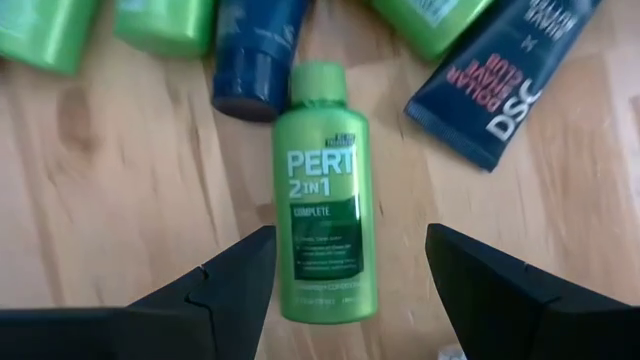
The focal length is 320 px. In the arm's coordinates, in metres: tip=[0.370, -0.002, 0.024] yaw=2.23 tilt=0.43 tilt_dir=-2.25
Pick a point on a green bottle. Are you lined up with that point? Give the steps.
Green bottle: at (324, 190)
Going straight down, the gripper lands at: (357, 233)
Error right in the image ≈ -0.013 m
Error up in the image ≈ 0.015 m
Image right, in the arm's axes = (cos(yaw), sin(yaw)) = (cos(2.23), sin(2.23)) = (-0.612, 0.790)
Image up, in the arm's axes = (-sin(yaw), cos(yaw)) = (-0.790, -0.612)
Move = error right × image right + error up × image up = -0.013 × (-0.612, 0.790) + 0.015 × (-0.790, -0.612) = (-0.004, -0.019) m
New position = tip + move = (0.370, -0.002) + (-0.004, -0.019) = (0.366, -0.021) m
Distance to move = √((-0.004)² + (-0.019)²) = 0.019 m
Lined up (within 0.02 m)? 0.019 < 0.02, so yes
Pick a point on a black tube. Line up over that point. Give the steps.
Black tube: at (505, 74)
Going straight down, the gripper lands at: (357, 233)
Error right in the image ≈ 0.056 m
Error up in the image ≈ 0.059 m
Image right, in the arm's axes = (cos(yaw), sin(yaw)) = (cos(2.23), sin(2.23)) = (-0.612, 0.790)
Image up, in the arm's axes = (-sin(yaw), cos(yaw)) = (-0.790, -0.612)
Move = error right × image right + error up × image up = 0.056 × (-0.612, 0.790) + 0.059 × (-0.790, -0.612) = (-0.081, 0.008) m
New position = tip + move = (0.370, -0.002) + (-0.081, 0.008) = (0.289, 0.006) m
Distance to move = √((-0.081)² + 0.008²) = 0.081 m
Lined up already (within 0.02 m)? 0.081 ≥ 0.02, so no
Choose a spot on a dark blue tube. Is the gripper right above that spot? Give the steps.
Dark blue tube: at (254, 55)
Going straight down, the gripper lands at: (357, 233)
Error right in the image ≈ -0.038 m
Error up in the image ≈ 0.065 m
Image right, in the arm's axes = (cos(yaw), sin(yaw)) = (cos(2.23), sin(2.23)) = (-0.612, 0.790)
Image up, in the arm's axes = (-sin(yaw), cos(yaw)) = (-0.790, -0.612)
Move = error right × image right + error up × image up = -0.038 × (-0.612, 0.790) + 0.065 × (-0.790, -0.612) = (-0.028, -0.070) m
New position = tip + move = (0.370, -0.002) + (-0.028, -0.070) = (0.342, -0.072) m
Distance to move = √((-0.028)² + (-0.070)²) = 0.075 m
Lined up (within 0.02 m)? 0.075 ≥ 0.02, so no
